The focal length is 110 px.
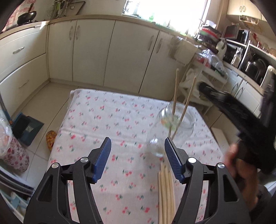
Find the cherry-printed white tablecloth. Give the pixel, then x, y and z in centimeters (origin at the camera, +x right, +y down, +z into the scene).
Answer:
[107,120], at (-8.0, 2.3, 27.8)

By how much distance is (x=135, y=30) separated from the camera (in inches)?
26.39

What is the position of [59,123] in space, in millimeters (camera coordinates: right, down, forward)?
(-603, 88, 659)

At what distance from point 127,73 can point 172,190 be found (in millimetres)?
948

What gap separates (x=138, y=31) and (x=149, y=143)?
33.36 inches

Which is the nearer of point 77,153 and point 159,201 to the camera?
point 159,201

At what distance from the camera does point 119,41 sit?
734 millimetres

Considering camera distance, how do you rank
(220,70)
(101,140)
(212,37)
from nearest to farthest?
(101,140)
(220,70)
(212,37)

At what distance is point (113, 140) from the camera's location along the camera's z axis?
0.239 metres

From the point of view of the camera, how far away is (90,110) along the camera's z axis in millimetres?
286

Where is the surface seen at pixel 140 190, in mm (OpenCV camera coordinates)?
(5, 153, 165)

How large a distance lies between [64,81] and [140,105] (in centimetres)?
108.2

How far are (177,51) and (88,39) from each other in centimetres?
76.2

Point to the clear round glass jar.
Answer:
(176, 124)

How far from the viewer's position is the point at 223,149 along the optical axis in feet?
1.776

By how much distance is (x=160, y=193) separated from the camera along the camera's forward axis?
0.166 meters

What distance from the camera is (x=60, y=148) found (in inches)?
6.91

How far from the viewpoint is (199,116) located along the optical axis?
0.416 metres

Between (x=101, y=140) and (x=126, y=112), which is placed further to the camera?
(x=126, y=112)
